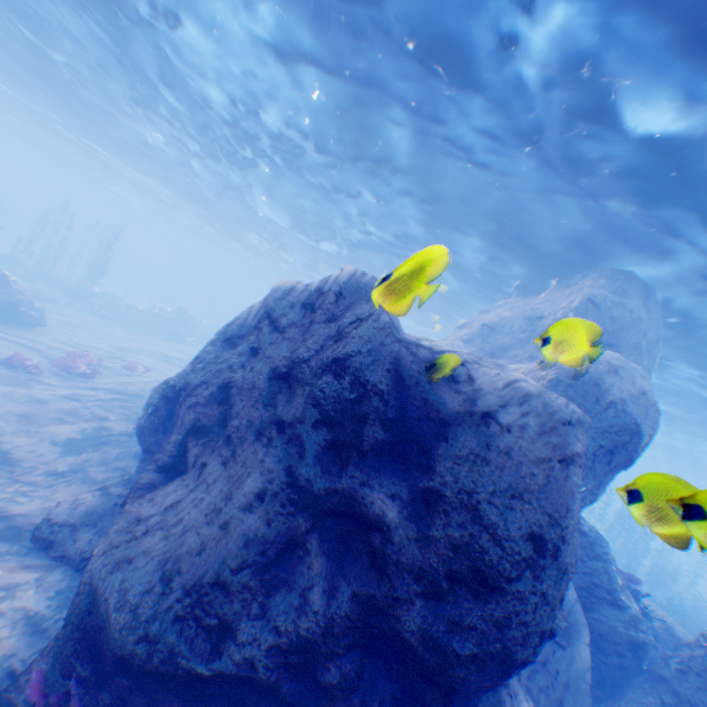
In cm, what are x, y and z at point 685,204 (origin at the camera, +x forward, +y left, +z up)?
(941, -809, 361)

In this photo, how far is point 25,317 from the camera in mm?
19567

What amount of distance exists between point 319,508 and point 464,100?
10055 mm

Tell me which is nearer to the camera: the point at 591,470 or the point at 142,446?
the point at 591,470

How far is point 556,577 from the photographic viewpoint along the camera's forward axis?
4230mm

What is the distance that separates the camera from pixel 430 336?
4267 centimetres

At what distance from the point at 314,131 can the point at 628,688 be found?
18.3 metres

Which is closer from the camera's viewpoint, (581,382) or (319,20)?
(581,382)

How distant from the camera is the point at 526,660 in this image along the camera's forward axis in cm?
398

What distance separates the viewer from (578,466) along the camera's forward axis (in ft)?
14.6

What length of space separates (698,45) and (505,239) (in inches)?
340

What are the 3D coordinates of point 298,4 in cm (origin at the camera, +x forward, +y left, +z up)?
(926, 131, 827)

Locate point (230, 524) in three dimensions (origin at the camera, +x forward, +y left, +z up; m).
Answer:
(4.61, 1.51, -2.12)

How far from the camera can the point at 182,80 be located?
15166 mm

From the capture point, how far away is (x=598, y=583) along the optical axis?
8.50 meters

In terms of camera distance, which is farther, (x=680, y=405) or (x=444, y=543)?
(x=680, y=405)

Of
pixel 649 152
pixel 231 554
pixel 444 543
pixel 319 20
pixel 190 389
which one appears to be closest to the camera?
pixel 444 543

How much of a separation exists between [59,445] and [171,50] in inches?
535

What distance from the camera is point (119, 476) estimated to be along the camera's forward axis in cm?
904

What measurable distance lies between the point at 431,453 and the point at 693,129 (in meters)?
8.55

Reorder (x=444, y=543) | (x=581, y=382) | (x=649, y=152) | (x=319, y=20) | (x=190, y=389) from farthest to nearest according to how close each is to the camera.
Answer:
1. (x=319, y=20)
2. (x=649, y=152)
3. (x=581, y=382)
4. (x=190, y=389)
5. (x=444, y=543)

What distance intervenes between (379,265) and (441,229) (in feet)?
31.7

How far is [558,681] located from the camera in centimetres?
655
